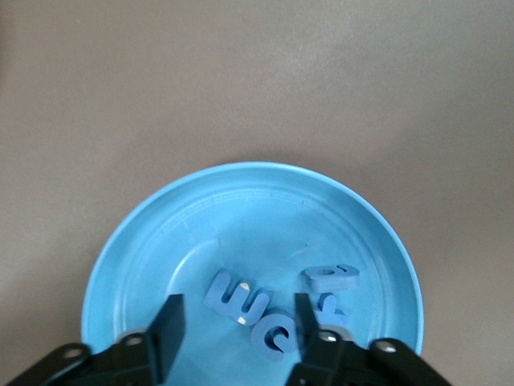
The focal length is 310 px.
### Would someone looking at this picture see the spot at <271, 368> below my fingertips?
yes

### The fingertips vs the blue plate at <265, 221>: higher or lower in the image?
lower

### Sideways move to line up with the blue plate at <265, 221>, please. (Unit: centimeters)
right: 1.5 centimeters

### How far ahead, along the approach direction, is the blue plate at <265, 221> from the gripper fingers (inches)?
about 1.4 inches

